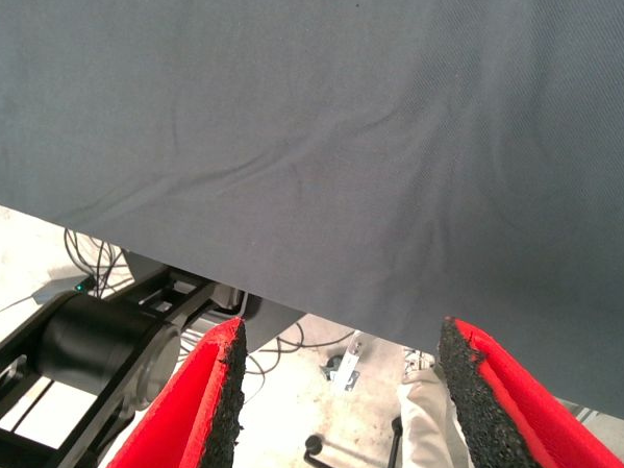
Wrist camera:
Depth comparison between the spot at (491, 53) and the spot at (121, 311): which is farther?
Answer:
the spot at (121, 311)
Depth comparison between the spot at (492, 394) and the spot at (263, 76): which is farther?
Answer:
the spot at (263, 76)
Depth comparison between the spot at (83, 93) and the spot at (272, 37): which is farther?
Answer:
the spot at (83, 93)
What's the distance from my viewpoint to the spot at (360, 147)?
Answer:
0.217m
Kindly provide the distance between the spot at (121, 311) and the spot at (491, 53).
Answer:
0.561m
